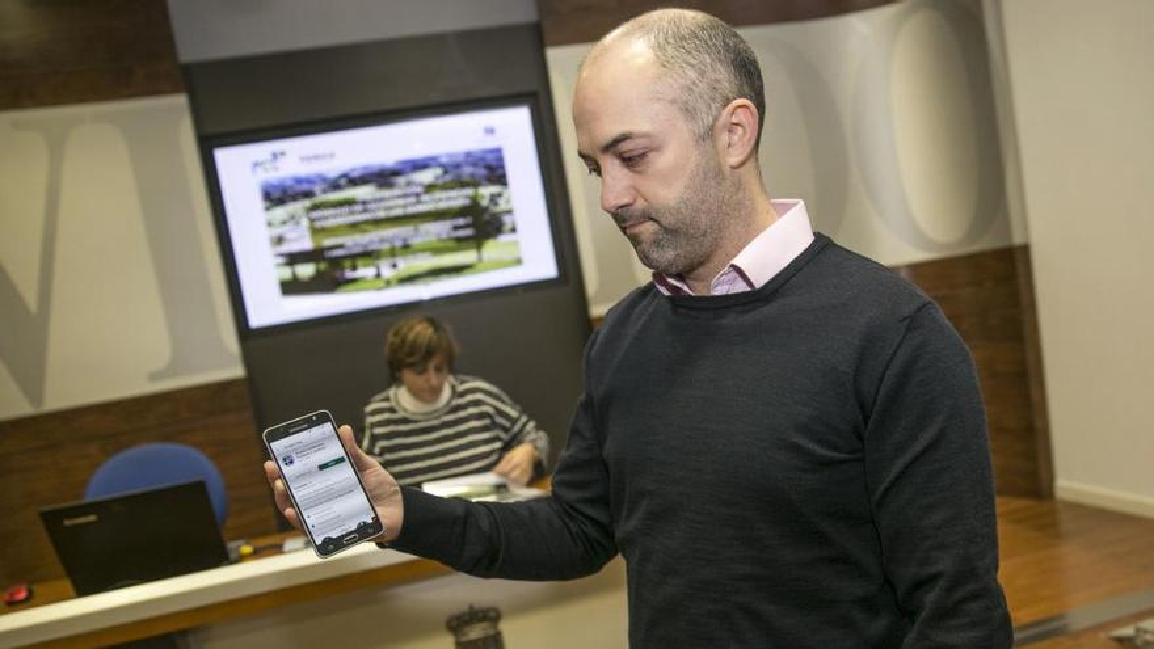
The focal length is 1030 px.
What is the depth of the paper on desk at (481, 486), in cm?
271.1
